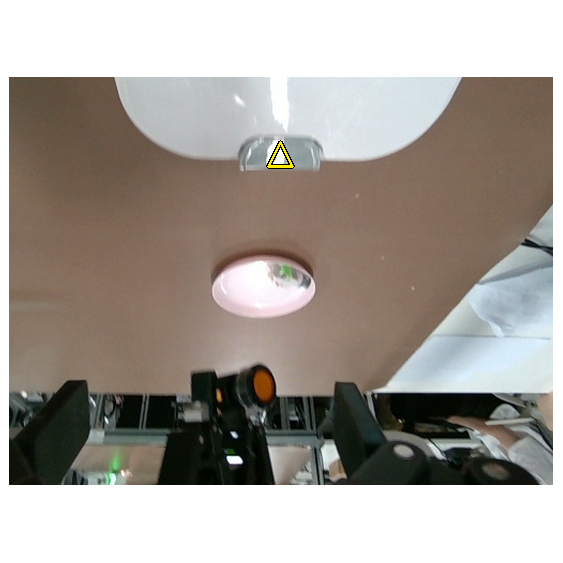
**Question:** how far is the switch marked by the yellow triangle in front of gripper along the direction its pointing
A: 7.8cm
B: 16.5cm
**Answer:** B

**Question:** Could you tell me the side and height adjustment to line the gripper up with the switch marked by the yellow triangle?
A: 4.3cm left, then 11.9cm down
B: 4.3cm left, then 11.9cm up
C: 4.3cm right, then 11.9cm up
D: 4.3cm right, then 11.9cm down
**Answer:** C

